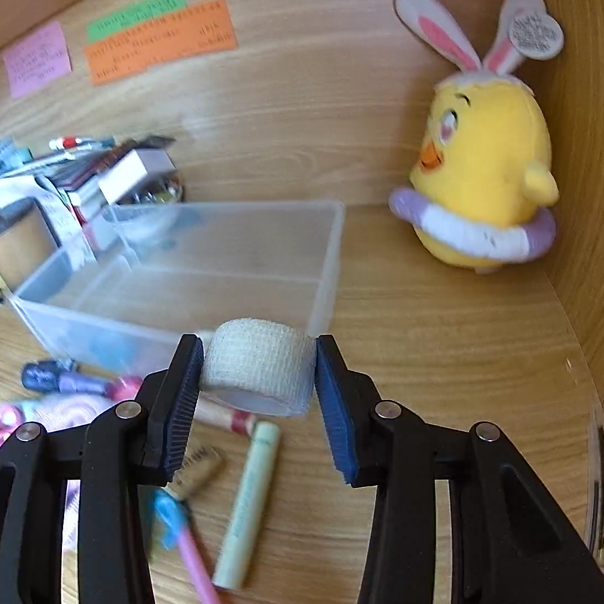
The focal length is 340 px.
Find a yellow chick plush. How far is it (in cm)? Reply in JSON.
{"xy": [480, 177], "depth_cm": 20.8}
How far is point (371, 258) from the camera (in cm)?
32.5
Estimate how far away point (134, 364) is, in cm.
23.1
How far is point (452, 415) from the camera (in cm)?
17.9
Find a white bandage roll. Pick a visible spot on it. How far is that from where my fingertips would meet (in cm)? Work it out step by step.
Where the fingertips would meet: at (257, 355), depth ~ 12.9 cm
White bandage roll: at (259, 364), depth ~ 9.9 cm
Ahead = object depth - fingertip depth = 9.9 - 12.9 = -3.0 cm
Right of the fingertips ~ 0.0 cm
Down from the fingertips ~ -0.6 cm
Distance = sqrt(ahead**2 + right**2 + down**2) = sqrt((-3.0)**2 + 0.0**2 + (-0.6)**2) = 3.1 cm
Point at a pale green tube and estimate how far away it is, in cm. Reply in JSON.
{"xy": [238, 544], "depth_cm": 13.2}
